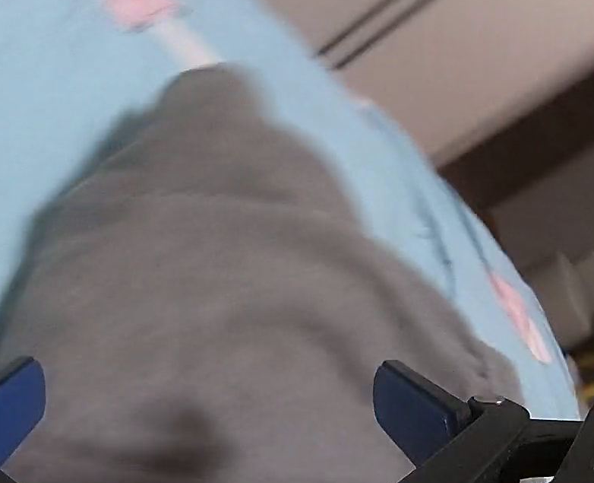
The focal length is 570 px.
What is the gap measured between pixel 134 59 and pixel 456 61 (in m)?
1.178

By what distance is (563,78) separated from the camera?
4.420 ft

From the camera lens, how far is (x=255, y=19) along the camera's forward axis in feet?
1.737

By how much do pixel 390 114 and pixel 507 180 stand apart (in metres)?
1.383

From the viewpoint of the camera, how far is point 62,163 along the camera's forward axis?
0.832 feet

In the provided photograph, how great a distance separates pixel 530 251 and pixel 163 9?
2317 mm

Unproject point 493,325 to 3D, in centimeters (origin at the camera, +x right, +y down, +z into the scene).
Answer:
(22.1, 9.2, 60.0)

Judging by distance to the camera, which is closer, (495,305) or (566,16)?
(495,305)

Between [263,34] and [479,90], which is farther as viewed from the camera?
[479,90]

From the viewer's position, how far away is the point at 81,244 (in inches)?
7.34

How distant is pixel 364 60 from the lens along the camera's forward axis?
53.71 inches

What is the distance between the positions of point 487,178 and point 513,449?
2.811 meters

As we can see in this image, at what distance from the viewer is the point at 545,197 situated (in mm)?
2444

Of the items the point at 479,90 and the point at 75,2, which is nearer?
the point at 75,2

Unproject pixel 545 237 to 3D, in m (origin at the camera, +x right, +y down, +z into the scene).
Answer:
(1.124, -0.013, 2.361)

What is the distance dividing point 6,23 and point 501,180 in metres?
2.663

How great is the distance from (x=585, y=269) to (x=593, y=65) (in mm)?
927

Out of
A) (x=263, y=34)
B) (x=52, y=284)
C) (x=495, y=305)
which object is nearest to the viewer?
(x=52, y=284)

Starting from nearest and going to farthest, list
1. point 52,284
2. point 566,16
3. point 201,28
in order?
point 52,284
point 201,28
point 566,16

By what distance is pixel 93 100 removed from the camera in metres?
0.290

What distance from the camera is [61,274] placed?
17.6cm

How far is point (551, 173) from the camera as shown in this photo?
2466 mm

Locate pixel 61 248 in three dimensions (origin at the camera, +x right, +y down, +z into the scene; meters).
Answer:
(-0.082, 0.003, 0.184)
